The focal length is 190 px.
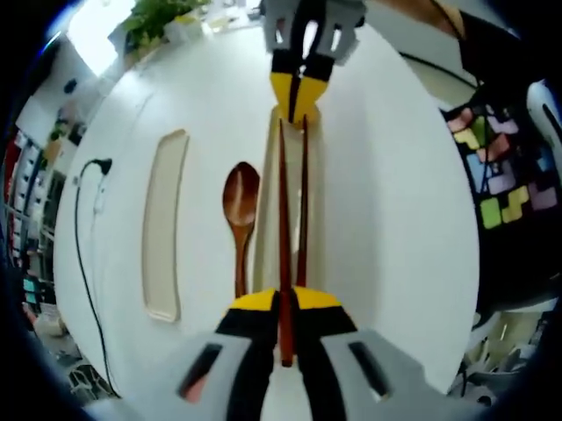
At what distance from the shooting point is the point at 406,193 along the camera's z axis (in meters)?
0.15

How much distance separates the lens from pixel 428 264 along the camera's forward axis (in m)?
0.13

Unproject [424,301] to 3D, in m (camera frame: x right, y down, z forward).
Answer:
(0.130, 0.087, 0.119)

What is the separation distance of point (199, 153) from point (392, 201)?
0.705ft

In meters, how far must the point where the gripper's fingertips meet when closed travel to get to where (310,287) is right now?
0.03

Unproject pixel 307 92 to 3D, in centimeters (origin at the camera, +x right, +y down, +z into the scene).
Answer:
(1.8, -9.5, 12.9)

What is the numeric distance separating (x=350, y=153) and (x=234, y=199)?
4.72 inches

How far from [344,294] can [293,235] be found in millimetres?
66

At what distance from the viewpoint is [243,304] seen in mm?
83

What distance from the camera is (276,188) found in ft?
0.55

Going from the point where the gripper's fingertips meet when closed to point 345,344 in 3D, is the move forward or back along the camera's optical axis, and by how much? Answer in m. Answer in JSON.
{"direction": "back", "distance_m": 0.075}

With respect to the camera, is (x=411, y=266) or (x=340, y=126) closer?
(x=411, y=266)

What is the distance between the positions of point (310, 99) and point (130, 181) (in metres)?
0.28

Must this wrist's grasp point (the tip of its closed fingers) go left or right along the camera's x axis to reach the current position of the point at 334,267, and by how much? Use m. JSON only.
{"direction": "right", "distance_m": 0.042}

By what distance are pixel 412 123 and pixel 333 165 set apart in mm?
133

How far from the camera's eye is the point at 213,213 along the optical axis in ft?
0.56

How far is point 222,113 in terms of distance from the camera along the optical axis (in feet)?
0.69

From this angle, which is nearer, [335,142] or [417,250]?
[417,250]

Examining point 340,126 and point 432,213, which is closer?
point 432,213

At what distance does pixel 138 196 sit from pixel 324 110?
269 millimetres

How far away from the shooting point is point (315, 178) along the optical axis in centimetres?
16.3

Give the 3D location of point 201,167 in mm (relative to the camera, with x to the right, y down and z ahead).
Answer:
(-96, -47, 189)

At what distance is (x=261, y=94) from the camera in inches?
8.42

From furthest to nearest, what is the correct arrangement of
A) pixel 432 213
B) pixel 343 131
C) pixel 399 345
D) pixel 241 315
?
pixel 343 131
pixel 432 213
pixel 399 345
pixel 241 315

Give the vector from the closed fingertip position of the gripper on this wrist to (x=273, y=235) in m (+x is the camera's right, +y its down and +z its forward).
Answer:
(-0.008, -0.028, 0.030)

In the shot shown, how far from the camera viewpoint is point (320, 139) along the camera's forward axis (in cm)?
17.4

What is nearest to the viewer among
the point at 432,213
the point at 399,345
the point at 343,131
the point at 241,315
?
the point at 241,315
